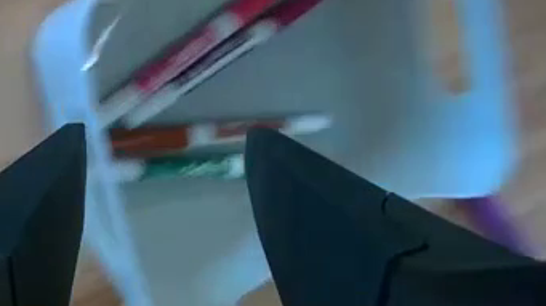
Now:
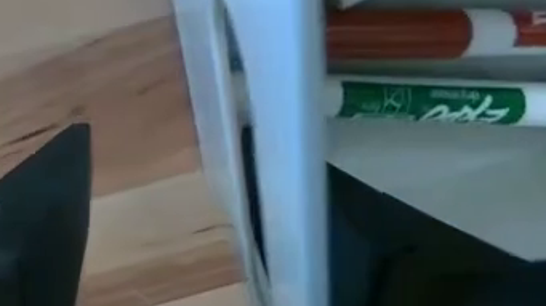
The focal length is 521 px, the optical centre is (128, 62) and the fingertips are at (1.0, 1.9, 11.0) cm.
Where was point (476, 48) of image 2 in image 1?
[196, 141]
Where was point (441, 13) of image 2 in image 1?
[176, 127]
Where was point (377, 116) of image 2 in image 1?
[158, 180]
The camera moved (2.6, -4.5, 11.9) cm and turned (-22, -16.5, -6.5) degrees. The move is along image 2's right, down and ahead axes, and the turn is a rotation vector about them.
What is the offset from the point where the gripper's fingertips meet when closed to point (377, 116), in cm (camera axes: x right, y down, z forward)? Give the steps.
Match in image 1: (158, 180)
Lens distortion: small
Corrected for the turn = (158, 180) rotated by (22, 16.5, 6.5) degrees = (313, -11)
Parallax in y = -11 - 116 = -127 px
Pixels from centre = -11 - 62 = -73 px
Depth = (focal length * move down - pixels from centre * move ahead) / parallax = (521 * (-4.5) - (-73) * 11.9) / (-127) = (-2344.5 - (-868.7)) / (-127) = -1475.8 / (-127) = 11.6 cm
Right of the camera = (x - centre x) * depth / focal length = (377 - 128) * 11.6 / 521 = 5.5 cm
Down from the camera = (y - centre y) * depth / focal length = (116 - 62) * 11.6 / 521 = 1.2 cm
Offset = (right, down, depth) - fingertips = (5.5, 1.2, 11.6) - (1.0, 1.9, 11.0) = (4.5, -0.7, 0.6) cm
Would the fingertips close on that exact spot? maybe
